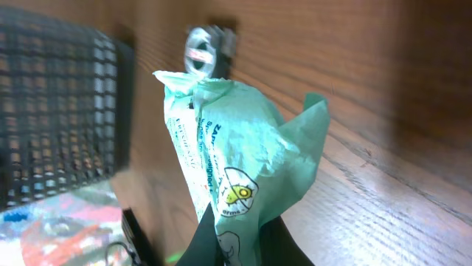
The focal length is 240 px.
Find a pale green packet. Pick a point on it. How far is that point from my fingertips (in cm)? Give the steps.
Where the fingertips would meet: pixel (233, 219), depth: about 9.5 cm
Pale green packet: pixel (259, 151), depth: about 6.8 cm
Ahead = object depth - fingertip depth = 6.8 - 9.5 = -2.7 cm
Right of the fingertips: about 0.8 cm
Down from the fingertips: about -2.9 cm
Total distance = sqrt(ahead^2 + right^2 + down^2) = sqrt((-2.7)^2 + 0.8^2 + (-2.9)^2) = 4.0 cm
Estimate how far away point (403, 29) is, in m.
0.142
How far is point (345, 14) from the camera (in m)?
0.168
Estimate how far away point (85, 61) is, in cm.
45.1
